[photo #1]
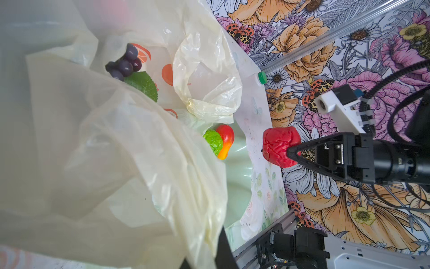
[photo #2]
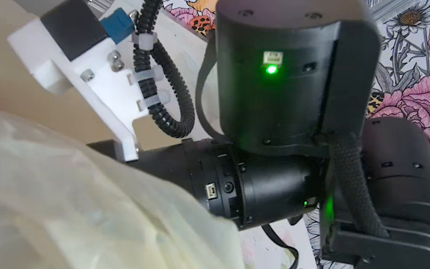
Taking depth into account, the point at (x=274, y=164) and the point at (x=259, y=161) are 1 centimetre apart.
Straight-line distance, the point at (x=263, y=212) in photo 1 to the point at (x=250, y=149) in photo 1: 20 centimetres.
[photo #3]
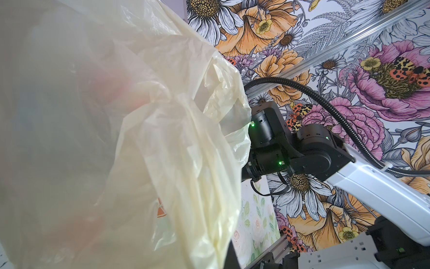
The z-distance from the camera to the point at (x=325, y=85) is 80 centimetres.
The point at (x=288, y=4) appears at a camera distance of 58 centimetres.
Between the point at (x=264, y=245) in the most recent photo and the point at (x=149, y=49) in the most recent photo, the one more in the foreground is the point at (x=149, y=49) in the most recent photo.
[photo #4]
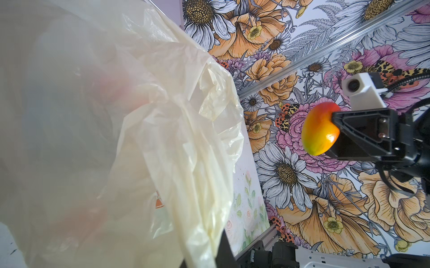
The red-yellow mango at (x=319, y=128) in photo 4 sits 23 centimetres from the camera.
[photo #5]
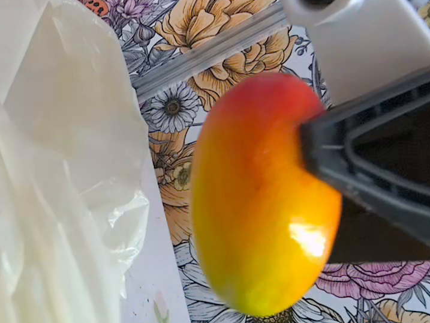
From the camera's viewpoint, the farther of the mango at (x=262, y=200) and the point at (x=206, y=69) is the point at (x=206, y=69).
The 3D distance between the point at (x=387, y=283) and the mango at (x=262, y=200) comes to 75 centimetres.
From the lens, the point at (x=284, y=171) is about 15 centimetres away.
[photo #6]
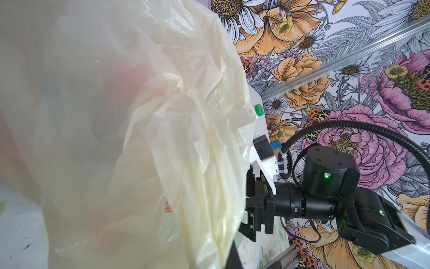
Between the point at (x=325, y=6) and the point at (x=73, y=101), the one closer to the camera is the point at (x=73, y=101).
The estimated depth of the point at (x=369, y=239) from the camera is 24 centimetres.
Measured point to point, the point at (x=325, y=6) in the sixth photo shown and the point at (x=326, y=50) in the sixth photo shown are 22 centimetres apart.
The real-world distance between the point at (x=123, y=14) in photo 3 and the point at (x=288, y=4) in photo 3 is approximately 66 centimetres.
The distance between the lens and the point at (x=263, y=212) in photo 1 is 51 centimetres.
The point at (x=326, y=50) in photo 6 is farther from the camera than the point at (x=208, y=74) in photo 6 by 60 centimetres.
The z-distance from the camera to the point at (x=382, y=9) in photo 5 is 21 centimetres.
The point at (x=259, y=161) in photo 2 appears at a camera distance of 17 centimetres.
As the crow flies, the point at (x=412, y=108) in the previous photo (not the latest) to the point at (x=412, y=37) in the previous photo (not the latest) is 4 centimetres.
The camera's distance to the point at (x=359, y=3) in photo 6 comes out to 56 centimetres.
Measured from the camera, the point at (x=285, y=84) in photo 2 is 12 centimetres away.
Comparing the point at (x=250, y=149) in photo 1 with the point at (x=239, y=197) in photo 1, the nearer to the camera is the point at (x=239, y=197) in photo 1.
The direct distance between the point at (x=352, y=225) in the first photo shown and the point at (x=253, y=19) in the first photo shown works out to 88 centimetres.
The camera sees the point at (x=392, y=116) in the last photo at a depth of 65 centimetres.
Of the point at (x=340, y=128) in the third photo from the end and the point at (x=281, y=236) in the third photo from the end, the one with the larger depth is the point at (x=281, y=236) in the third photo from the end.
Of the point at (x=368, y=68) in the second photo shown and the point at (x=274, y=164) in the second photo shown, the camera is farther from the point at (x=274, y=164) in the second photo shown.
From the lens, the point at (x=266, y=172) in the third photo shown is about 31 centimetres away.
